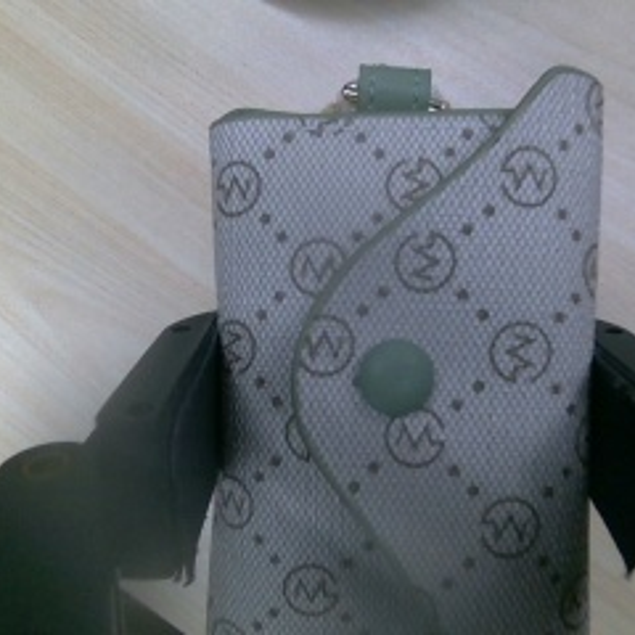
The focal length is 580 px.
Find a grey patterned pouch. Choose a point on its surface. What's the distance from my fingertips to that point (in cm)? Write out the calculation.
Where the fingertips would meet: at (383, 350), depth ≈ 11.2 cm
Grey patterned pouch: at (400, 398), depth ≈ 7.9 cm
Ahead = object depth − fingertip depth = 7.9 − 11.2 = -3.3 cm
Right of the fingertips ≈ 0.0 cm
Down from the fingertips ≈ 0.5 cm
Total distance = √(ahead² + right² + down²) = √((-3.3)² + 0.0² + 0.5²) = 3.3 cm
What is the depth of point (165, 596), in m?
0.203
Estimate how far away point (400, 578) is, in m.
0.082
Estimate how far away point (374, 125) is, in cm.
7.9
